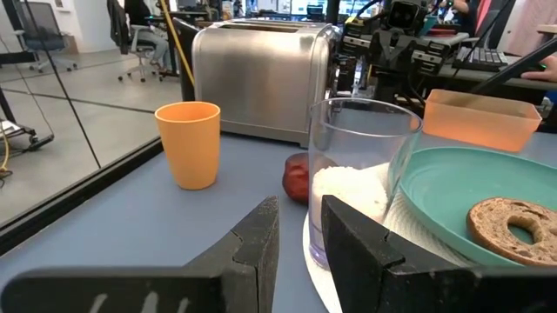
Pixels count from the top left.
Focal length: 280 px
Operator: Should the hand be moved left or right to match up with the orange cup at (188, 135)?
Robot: Left.
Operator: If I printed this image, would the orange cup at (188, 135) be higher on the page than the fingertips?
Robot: Yes.
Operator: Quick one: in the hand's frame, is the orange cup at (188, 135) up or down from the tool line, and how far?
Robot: Down by 3.2 cm.
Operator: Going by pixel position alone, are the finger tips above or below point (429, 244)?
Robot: Above.
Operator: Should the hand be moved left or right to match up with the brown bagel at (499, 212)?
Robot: Right.
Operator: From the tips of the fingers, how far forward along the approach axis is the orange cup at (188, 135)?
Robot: 22.9 cm.
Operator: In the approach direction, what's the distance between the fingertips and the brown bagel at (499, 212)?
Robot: 18.1 cm.
